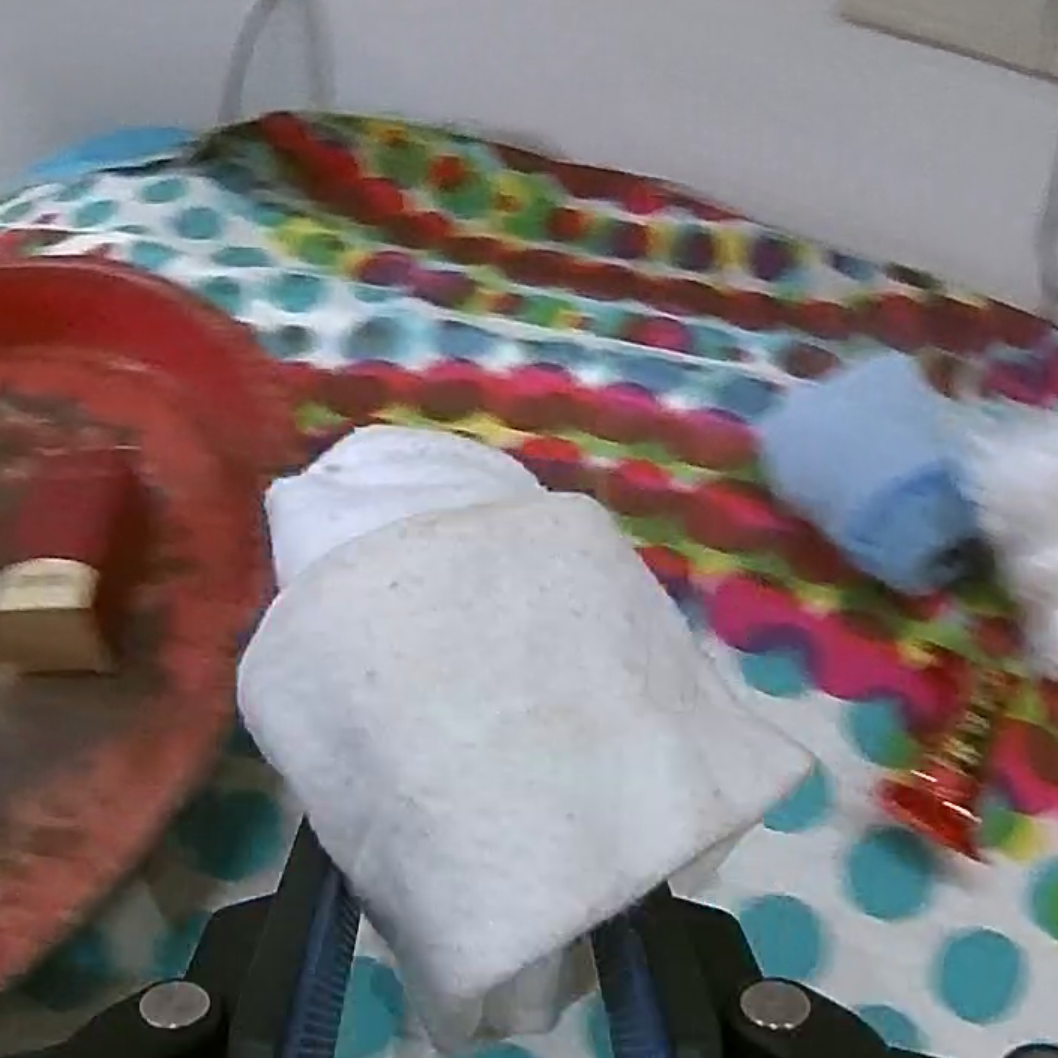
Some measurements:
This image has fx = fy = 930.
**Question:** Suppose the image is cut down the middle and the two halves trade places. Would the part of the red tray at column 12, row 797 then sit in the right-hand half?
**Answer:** yes

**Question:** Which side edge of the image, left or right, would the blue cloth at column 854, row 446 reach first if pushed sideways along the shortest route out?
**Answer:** right

